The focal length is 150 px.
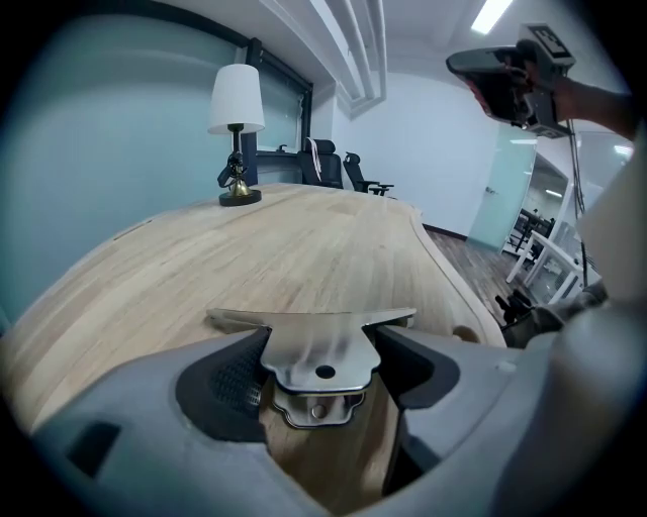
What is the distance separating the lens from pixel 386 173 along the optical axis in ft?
6.974

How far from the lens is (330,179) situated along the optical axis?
1475 mm

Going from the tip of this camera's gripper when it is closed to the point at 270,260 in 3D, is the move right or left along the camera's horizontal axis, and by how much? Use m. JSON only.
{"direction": "left", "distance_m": 0.075}

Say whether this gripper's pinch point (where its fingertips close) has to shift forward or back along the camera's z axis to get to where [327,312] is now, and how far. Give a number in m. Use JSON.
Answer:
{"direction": "forward", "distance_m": 0.023}

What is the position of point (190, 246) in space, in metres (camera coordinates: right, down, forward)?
(-0.215, -0.018, 0.204)

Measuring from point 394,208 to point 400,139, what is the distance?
227.2cm

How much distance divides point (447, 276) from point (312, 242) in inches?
8.34

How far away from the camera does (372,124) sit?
5.981 ft

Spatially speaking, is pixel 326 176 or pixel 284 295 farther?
pixel 326 176

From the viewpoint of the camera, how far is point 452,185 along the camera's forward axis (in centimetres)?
183.3

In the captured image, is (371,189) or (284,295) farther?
(371,189)

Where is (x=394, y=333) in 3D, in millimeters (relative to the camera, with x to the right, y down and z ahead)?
(37, 38, 68)

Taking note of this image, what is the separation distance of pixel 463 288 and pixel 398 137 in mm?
2655

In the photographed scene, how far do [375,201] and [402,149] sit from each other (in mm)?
2189

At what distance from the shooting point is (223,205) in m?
0.392

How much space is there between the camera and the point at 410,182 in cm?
206.1

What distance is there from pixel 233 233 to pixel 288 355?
251 millimetres

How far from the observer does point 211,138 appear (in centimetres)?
63.9

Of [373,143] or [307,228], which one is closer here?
[307,228]

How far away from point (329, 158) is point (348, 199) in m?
1.210

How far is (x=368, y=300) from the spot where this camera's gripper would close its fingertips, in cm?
5.5

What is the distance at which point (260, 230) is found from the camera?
0.264 m

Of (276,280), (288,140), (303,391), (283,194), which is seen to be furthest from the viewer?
(288,140)

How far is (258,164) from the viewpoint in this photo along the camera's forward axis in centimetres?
104.5

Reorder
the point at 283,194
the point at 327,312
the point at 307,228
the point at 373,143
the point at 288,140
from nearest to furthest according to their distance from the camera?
1. the point at 327,312
2. the point at 307,228
3. the point at 283,194
4. the point at 288,140
5. the point at 373,143

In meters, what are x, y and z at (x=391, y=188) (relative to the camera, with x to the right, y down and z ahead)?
(1.120, -1.128, 2.211)

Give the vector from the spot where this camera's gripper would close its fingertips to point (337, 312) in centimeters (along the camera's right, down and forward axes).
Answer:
(0.6, -0.4, 2.4)
